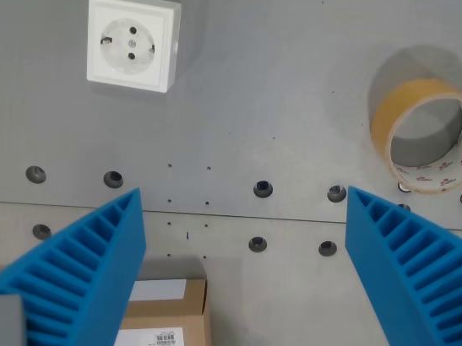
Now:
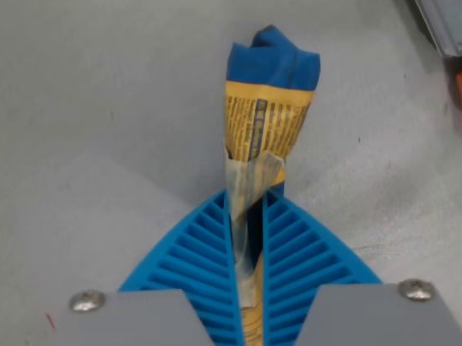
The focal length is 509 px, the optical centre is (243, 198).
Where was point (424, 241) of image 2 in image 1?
out of view
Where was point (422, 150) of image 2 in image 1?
out of view
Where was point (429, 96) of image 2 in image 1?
out of view
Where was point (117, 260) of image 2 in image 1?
out of view
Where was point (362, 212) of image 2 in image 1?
out of view
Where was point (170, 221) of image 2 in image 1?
out of view
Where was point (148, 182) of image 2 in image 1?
out of view
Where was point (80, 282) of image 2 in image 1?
out of view
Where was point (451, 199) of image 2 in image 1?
out of view
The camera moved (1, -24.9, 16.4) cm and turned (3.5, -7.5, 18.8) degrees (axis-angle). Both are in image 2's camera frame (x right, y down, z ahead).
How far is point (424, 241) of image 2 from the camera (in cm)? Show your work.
Same point in image 1: out of view, so can't triangulate
Depth by eye ≈ 22.2 cm
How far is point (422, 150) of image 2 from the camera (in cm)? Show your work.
Same point in image 1: out of view, so can't triangulate
Depth by eye ≈ 20.6 cm
